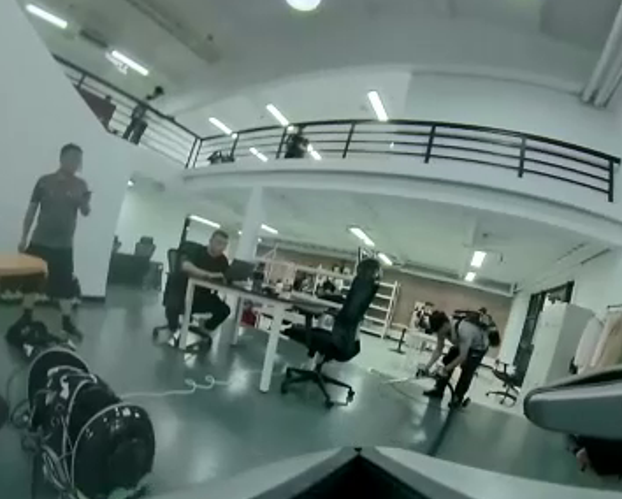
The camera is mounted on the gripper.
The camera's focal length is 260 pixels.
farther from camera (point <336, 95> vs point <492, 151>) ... point <336, 95>
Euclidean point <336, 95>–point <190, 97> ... 3.0 m
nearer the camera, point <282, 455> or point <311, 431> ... point <282, 455>
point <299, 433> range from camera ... 1.6 m
